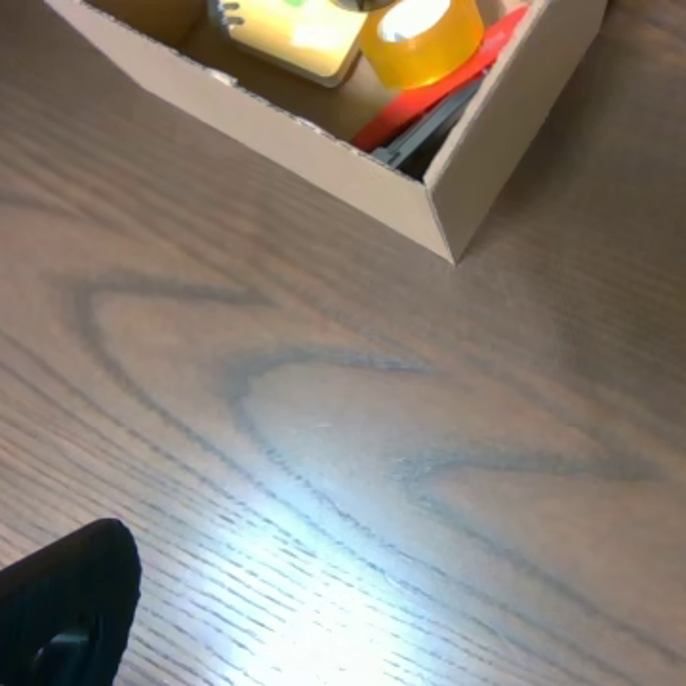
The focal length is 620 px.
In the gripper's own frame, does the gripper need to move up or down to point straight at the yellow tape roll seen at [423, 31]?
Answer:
up
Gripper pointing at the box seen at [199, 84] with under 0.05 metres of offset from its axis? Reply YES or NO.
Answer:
NO
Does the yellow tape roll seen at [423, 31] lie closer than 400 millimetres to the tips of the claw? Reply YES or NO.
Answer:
YES
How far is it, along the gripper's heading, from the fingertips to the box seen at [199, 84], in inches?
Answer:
7 inches
